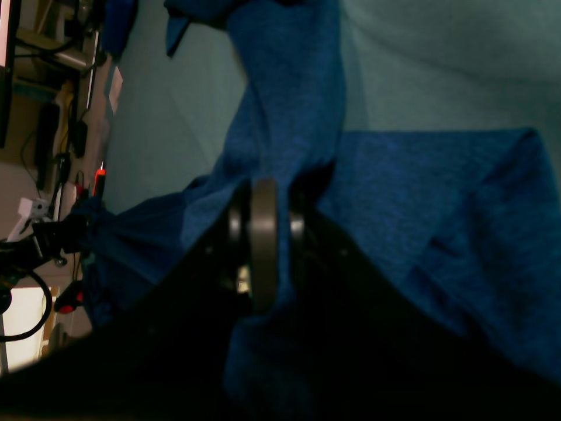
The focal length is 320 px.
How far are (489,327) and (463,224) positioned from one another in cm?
3.3

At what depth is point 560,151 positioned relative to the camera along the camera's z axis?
0.093m

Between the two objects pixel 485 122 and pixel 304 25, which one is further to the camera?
pixel 304 25

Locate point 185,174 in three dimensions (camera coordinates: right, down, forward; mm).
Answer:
(-90, -34, 301)

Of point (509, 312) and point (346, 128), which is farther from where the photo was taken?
point (346, 128)

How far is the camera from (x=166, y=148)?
340 millimetres

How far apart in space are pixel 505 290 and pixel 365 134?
7.5 centimetres

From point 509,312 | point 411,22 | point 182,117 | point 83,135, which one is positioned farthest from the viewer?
point 83,135

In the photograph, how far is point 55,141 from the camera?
105.2cm

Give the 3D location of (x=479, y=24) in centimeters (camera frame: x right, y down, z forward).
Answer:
(7.0, -6.6, 11.4)

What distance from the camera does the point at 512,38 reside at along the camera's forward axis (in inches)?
4.16

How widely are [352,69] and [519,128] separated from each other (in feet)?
0.244

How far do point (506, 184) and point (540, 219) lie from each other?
0.047ft

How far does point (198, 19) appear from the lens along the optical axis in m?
0.309

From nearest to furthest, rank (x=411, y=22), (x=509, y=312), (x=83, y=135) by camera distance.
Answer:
(x=509, y=312), (x=411, y=22), (x=83, y=135)

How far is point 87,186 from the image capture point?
662 millimetres

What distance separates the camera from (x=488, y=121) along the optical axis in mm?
108

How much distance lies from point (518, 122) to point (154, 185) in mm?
337

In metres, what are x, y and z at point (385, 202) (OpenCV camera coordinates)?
(0.038, -0.003, 0.116)

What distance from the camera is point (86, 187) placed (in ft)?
2.210

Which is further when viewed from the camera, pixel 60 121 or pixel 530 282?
pixel 60 121

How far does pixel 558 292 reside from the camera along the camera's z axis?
0.292ft

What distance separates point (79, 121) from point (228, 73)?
72.2cm
